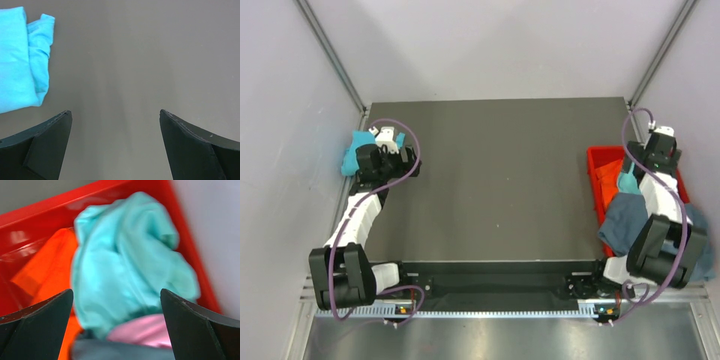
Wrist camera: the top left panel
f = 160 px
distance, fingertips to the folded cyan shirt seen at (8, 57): 23 centimeters.
